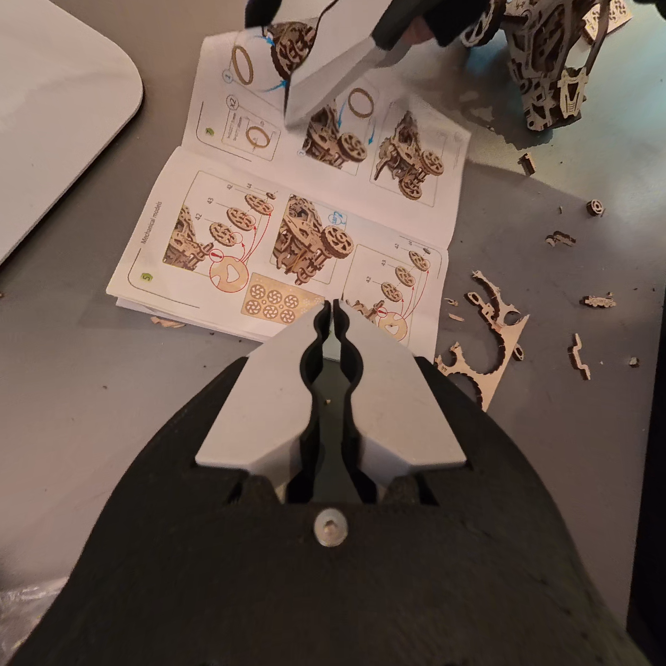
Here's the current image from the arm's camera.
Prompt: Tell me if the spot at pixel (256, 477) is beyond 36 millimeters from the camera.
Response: Yes

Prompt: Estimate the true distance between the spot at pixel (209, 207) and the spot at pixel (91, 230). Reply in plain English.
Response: A straight line from the spot at pixel (209, 207) to the spot at pixel (91, 230) would be 5.3 centimeters long.

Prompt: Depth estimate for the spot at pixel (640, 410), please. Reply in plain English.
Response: Relative to the camera, the spot at pixel (640, 410) sits at a depth of 20.8 centimeters.

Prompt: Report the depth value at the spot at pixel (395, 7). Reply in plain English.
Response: Measured from the camera, the spot at pixel (395, 7) is 10.1 centimeters away.

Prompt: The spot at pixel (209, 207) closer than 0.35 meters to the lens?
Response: Yes

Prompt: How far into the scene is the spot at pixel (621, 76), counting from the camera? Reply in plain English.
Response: Looking through the camera, the spot at pixel (621, 76) is about 27.3 centimeters away.

